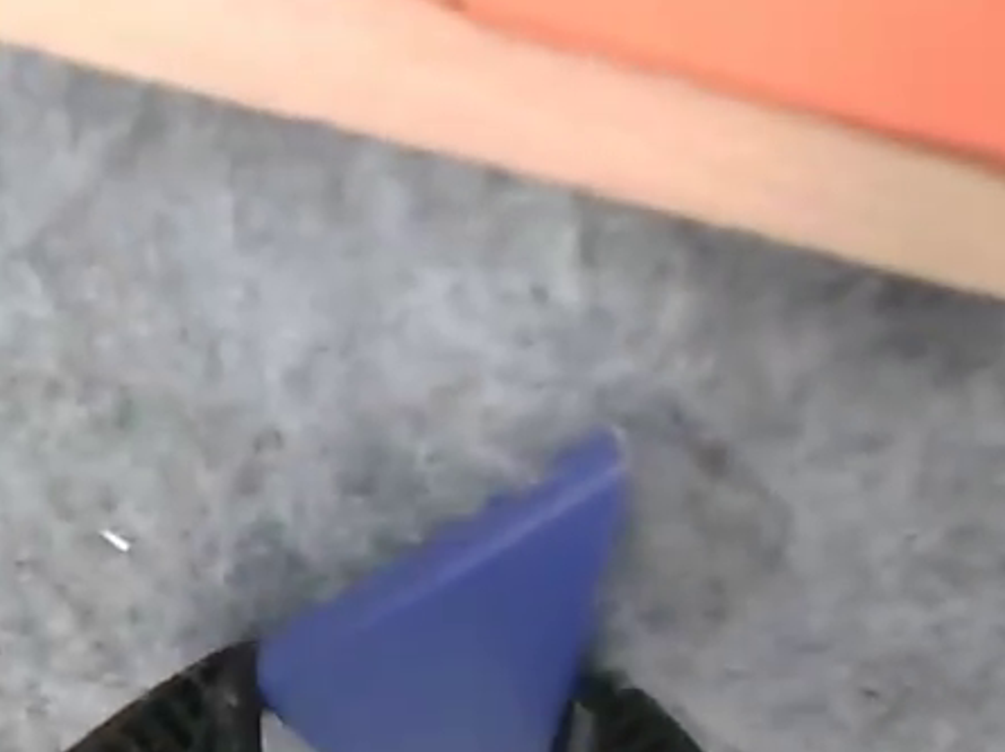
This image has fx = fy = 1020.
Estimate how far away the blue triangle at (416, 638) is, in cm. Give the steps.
Physical size ≈ 3.0 cm
Edges: (309, 611), (573, 679)
Size in the image = √((573 − 309)² + (679 − 611)²) = 273 px
Depth = focal length × physical size ÷ size in the image = 1020 × 3.0 ÷ 273 = 11.2 cm
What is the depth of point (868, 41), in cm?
7.3
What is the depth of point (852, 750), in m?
0.12
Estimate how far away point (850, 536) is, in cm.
10.7
